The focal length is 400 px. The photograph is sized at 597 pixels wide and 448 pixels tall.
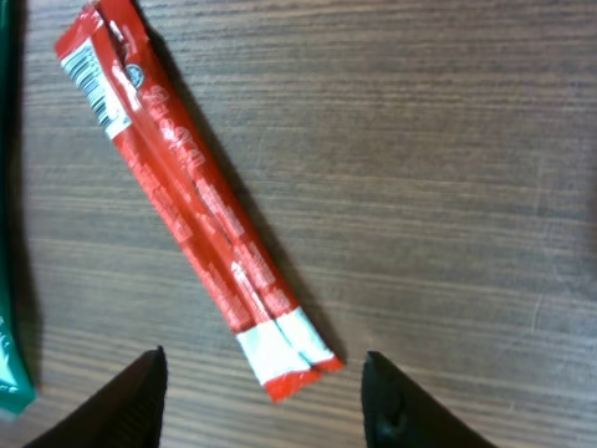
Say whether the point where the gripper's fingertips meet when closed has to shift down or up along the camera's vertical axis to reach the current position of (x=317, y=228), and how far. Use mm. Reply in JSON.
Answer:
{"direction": "up", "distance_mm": 33}

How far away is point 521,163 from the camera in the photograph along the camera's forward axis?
4.71 inches

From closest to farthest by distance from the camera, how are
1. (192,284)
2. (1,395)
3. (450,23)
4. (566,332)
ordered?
(450,23) → (566,332) → (192,284) → (1,395)

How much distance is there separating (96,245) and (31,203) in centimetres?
3.5

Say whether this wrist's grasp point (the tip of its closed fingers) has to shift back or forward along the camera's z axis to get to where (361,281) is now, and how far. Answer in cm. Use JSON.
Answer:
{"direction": "forward", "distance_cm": 4.8}

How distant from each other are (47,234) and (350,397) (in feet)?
0.48

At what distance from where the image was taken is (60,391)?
20.2 cm

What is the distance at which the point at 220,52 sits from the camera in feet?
0.42

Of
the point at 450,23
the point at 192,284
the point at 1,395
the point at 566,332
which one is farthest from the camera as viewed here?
the point at 1,395

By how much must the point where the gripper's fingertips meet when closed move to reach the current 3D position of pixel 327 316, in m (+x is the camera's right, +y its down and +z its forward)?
(0.019, 0.000, 0.056)

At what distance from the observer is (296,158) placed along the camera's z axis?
5.24 inches

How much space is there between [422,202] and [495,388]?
0.237 feet

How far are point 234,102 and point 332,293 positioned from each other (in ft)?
0.24

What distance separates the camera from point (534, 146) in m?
0.12

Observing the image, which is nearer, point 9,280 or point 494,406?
point 494,406

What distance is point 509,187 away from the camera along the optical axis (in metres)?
0.12

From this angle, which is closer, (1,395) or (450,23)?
(450,23)

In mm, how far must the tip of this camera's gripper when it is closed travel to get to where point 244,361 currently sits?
77

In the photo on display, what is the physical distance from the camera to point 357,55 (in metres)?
0.12

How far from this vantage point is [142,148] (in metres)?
0.14

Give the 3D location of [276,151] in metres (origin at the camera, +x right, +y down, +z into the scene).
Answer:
(-0.007, -0.024, 0.134)

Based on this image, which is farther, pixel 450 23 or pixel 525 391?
pixel 525 391

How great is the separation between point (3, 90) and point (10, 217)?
0.189 ft

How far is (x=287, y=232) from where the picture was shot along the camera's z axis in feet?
0.47

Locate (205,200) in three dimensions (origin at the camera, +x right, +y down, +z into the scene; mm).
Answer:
(-32, -8, 136)

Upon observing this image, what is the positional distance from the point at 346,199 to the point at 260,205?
3.0 cm

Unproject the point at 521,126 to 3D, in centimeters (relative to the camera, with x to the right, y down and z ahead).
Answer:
(6.2, -2.7, 11.7)
